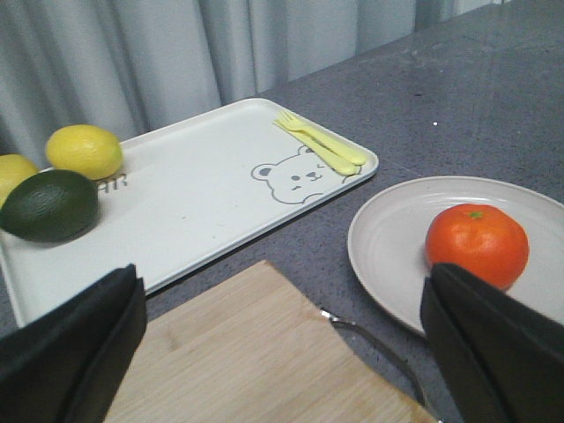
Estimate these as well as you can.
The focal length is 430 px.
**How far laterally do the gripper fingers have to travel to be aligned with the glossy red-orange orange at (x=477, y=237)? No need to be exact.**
Right 14 centimetres.

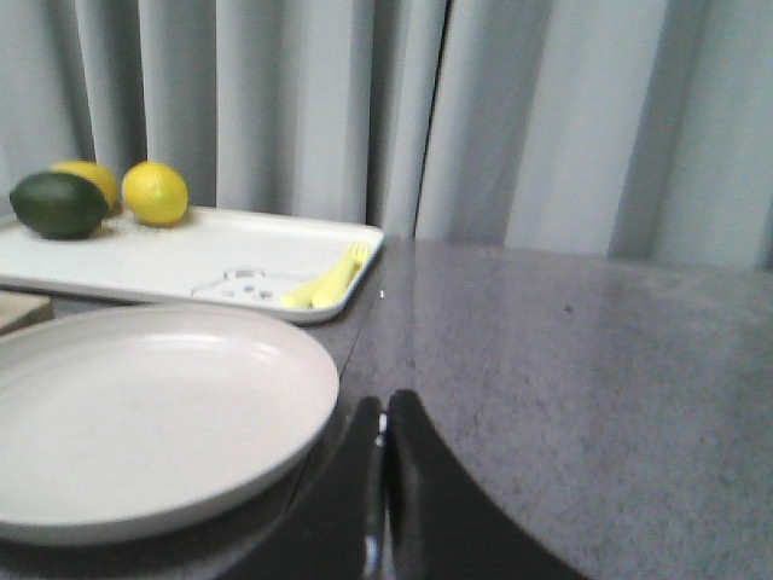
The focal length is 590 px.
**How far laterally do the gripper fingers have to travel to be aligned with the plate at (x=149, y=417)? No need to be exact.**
Left 12 centimetres.

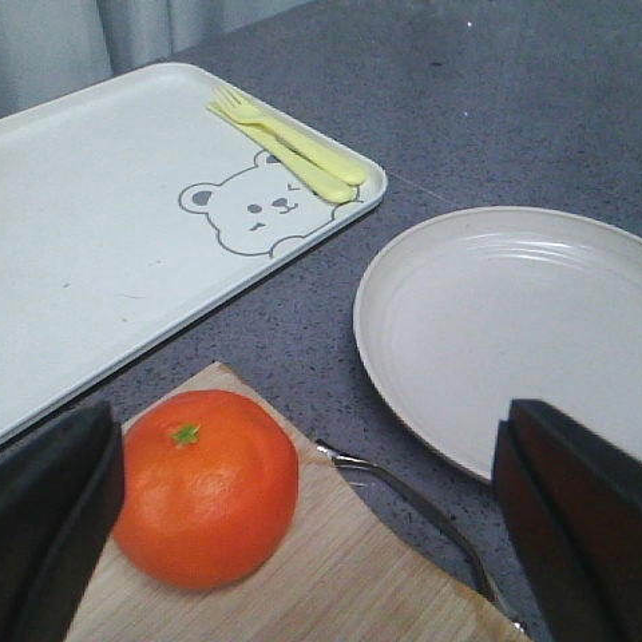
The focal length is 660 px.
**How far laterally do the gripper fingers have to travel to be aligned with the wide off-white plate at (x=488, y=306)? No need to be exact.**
Right 11 centimetres.

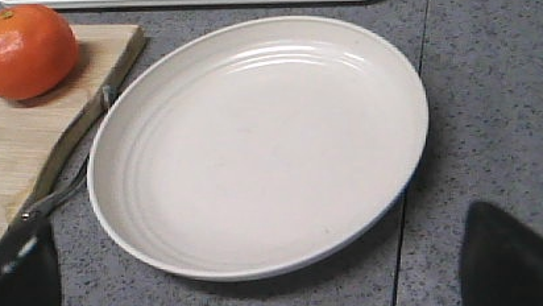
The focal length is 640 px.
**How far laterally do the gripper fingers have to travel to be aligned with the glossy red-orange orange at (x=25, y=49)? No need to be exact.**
Left 16 centimetres.

